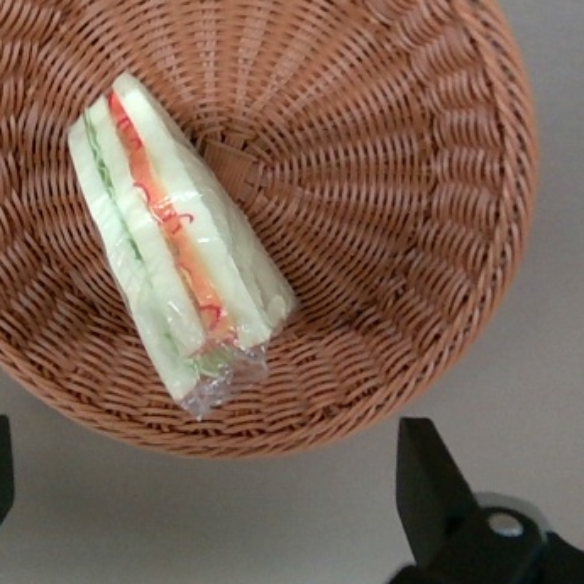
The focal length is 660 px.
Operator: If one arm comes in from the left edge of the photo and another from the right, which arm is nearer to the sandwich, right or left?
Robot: Left.
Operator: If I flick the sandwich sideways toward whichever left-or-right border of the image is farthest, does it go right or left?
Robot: Right.
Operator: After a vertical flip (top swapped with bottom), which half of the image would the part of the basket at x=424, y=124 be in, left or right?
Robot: Right.
